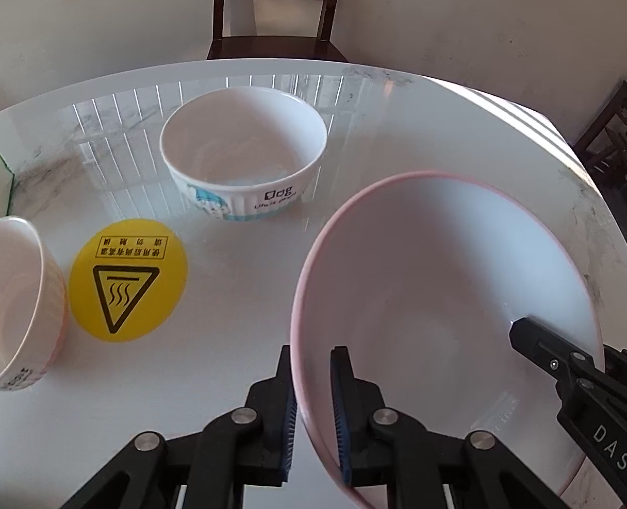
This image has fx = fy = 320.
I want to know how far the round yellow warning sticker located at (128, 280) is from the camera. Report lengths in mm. 197 mm
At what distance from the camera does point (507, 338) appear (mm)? 154 mm
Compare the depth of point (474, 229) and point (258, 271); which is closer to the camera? point (474, 229)
